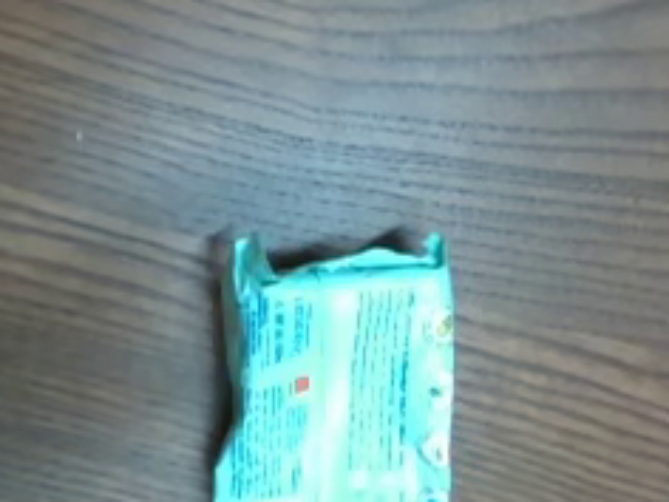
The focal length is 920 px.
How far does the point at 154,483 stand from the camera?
300 millimetres

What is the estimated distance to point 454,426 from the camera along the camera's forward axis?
1.068 ft

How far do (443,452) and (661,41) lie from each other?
16.3 cm

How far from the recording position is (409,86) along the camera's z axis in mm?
313

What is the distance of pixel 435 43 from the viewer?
0.32 meters

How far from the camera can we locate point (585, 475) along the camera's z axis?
33.9 centimetres

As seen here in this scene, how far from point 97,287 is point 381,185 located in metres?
0.10

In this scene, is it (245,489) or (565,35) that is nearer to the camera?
(245,489)

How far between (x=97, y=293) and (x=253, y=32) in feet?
0.32

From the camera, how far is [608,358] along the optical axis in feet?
1.11

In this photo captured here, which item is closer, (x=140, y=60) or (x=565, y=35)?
(x=140, y=60)

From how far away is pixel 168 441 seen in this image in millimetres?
300

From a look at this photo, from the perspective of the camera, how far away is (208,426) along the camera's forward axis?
0.996 ft

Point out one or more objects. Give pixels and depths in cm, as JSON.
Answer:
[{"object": "teal pack", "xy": [341, 421], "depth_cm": 28.7}]

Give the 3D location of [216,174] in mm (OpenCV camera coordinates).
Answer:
(-39, -25, 298)

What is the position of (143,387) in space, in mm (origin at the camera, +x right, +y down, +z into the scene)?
(-63, 44, 297)

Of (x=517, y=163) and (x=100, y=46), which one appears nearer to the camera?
(x=100, y=46)

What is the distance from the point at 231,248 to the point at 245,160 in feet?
0.11
